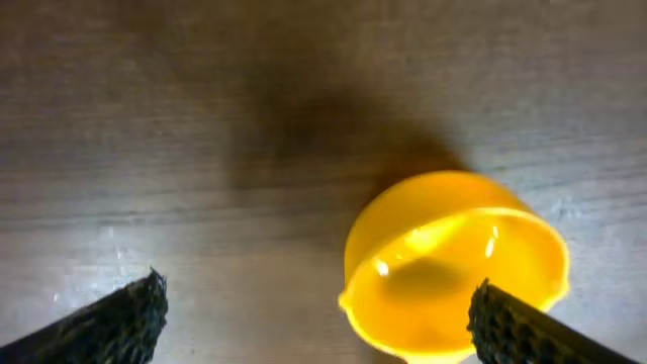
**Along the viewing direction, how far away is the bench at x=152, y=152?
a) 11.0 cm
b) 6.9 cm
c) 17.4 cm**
a) 11.0 cm

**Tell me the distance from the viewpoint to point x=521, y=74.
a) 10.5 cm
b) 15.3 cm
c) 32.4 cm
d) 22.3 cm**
a) 10.5 cm

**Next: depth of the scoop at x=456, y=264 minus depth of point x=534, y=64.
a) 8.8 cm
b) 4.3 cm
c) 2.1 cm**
c) 2.1 cm

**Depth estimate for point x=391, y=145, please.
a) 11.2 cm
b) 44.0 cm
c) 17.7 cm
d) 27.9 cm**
a) 11.2 cm

